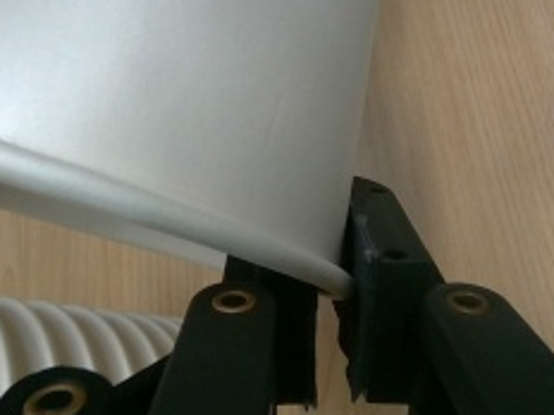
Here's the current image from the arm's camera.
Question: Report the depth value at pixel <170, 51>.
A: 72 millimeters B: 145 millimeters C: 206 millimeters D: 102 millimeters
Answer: A

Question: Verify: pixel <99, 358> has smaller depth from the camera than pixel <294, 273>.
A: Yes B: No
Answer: B

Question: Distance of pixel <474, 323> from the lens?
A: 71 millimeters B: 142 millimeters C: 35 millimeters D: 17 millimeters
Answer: A

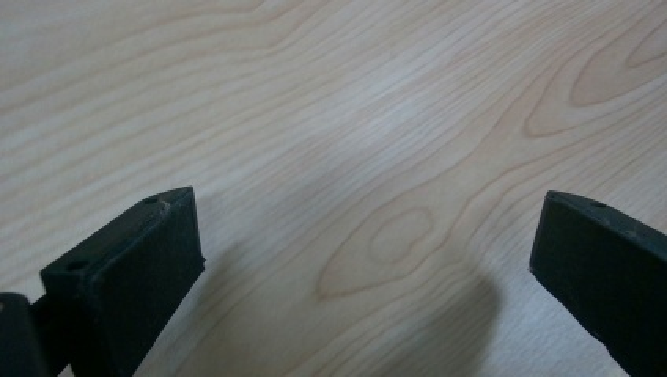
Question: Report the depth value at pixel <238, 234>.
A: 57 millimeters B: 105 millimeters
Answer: B

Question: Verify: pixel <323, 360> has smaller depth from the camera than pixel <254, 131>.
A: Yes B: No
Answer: A

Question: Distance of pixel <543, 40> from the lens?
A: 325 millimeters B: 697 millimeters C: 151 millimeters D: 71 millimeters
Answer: C

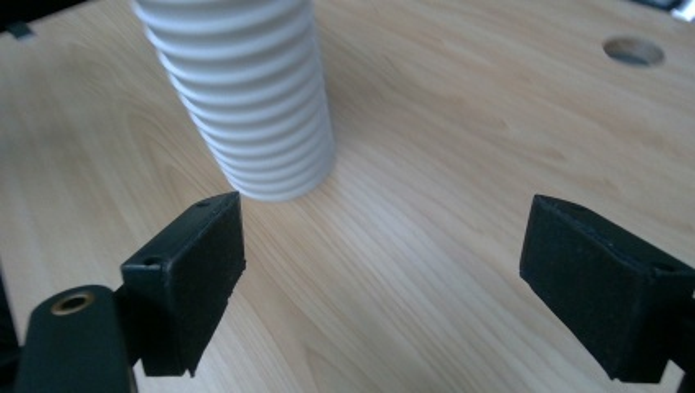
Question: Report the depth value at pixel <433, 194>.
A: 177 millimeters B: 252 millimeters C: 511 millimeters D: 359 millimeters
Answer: B

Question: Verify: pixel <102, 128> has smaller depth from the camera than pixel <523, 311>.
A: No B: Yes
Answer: A

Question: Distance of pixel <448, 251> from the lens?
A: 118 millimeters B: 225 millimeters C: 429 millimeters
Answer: B

